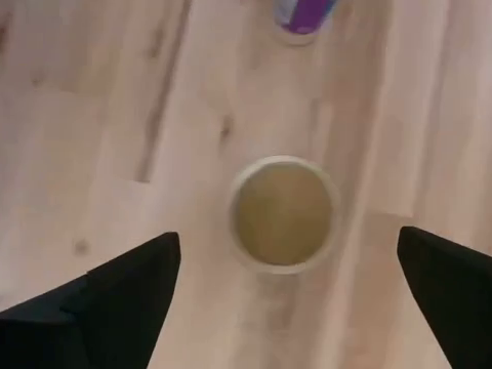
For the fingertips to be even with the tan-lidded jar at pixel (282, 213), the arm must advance 0.052 m.
